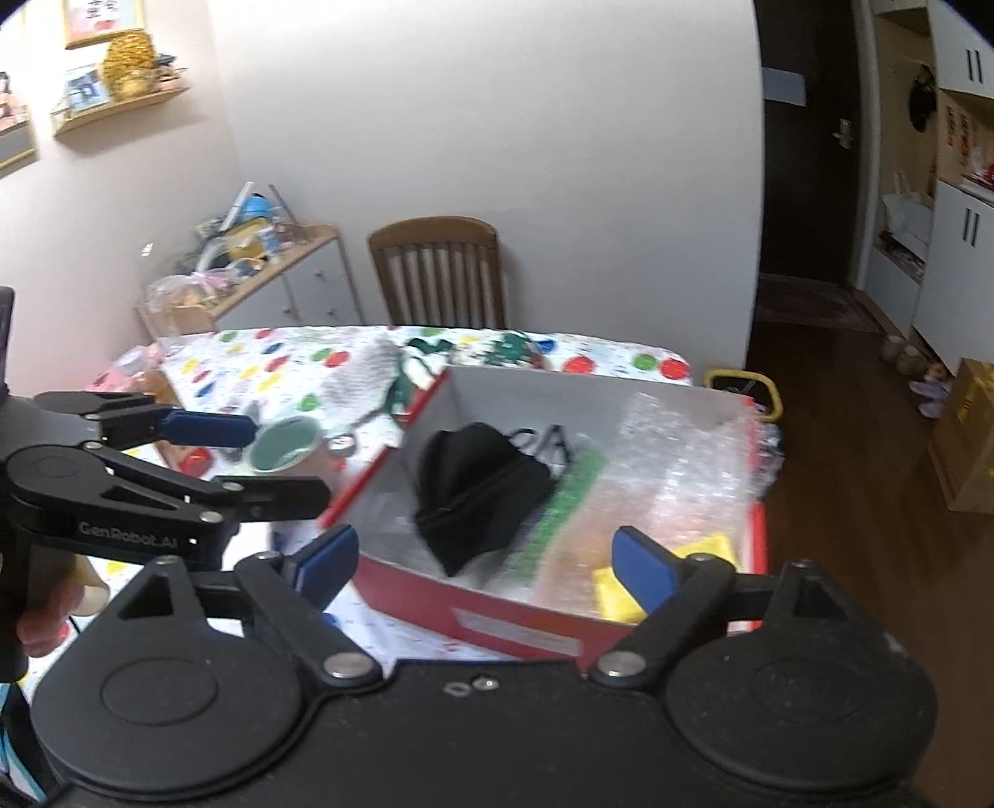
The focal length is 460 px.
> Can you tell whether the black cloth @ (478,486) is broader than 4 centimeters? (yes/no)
Yes
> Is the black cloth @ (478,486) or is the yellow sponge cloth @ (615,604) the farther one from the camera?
The black cloth is the more distant one.
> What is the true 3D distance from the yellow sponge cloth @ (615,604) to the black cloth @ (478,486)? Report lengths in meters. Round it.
Roughly 0.14 meters in a straight line.
